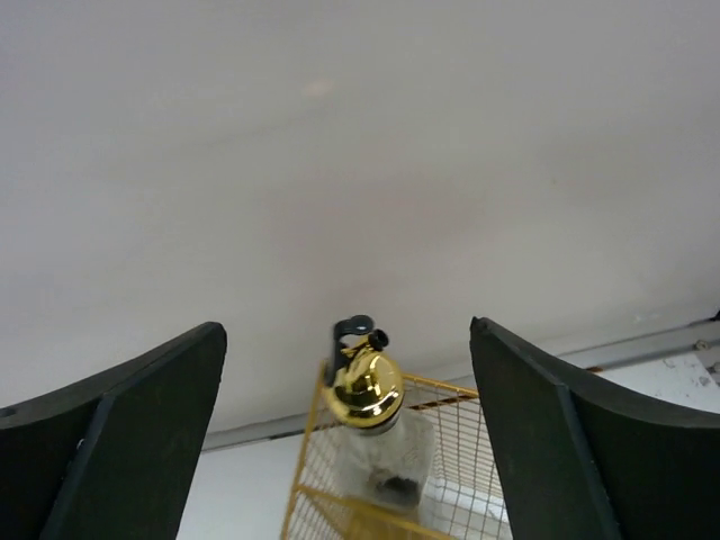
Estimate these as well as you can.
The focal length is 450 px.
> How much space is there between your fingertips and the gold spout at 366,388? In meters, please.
I'd put it at 0.044 m.
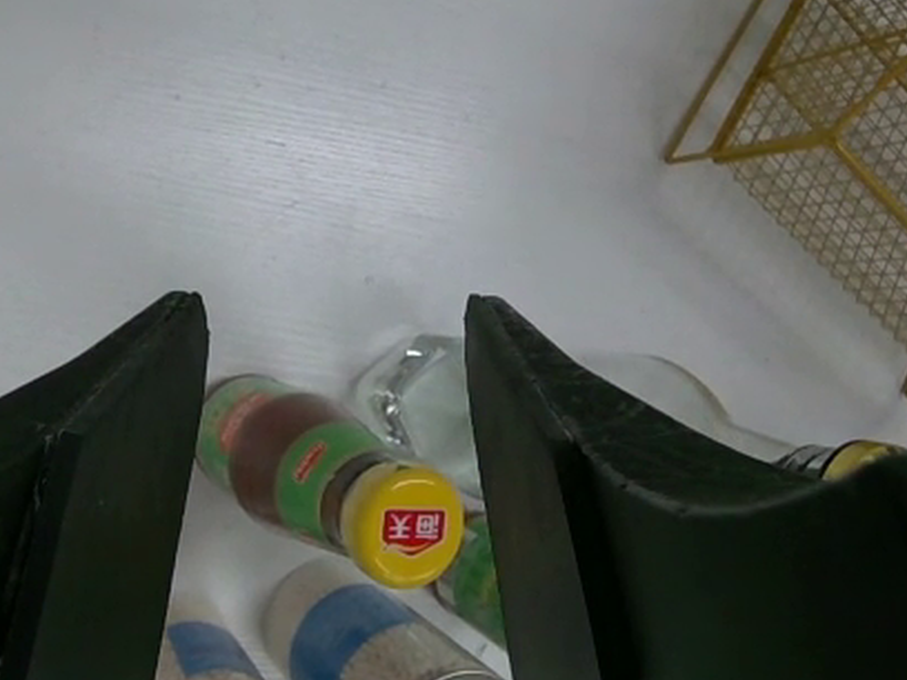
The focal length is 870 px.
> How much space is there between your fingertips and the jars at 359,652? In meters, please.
I'd put it at 0.228 m.
